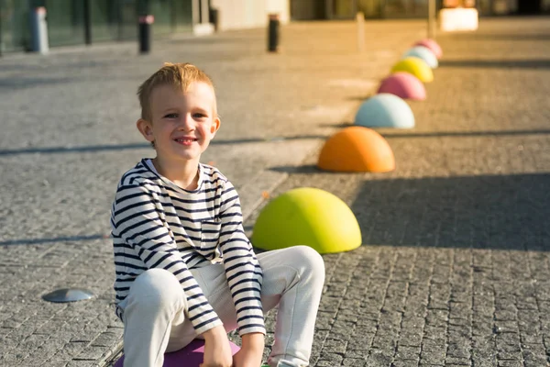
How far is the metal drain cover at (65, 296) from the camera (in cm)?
498.8
